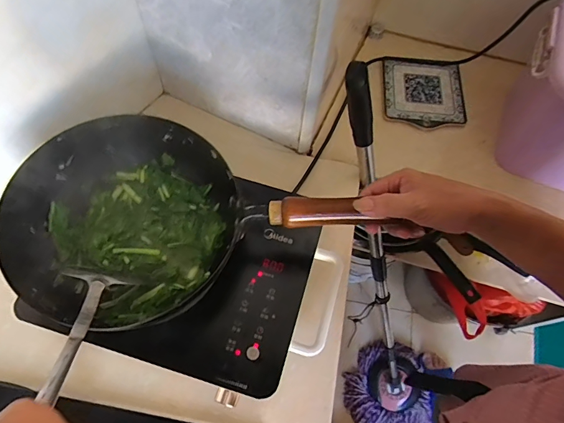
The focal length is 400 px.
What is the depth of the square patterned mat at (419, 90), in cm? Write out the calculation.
Opposite edges: (383, 94), (463, 94)
Physical size ≈ 14.4 cm
Size in pixels = 463 - 383 = 80 px
Distance from the camera = focal length · physical size / size in pixels = 400 · 14.4 / 80 = 72.0 cm
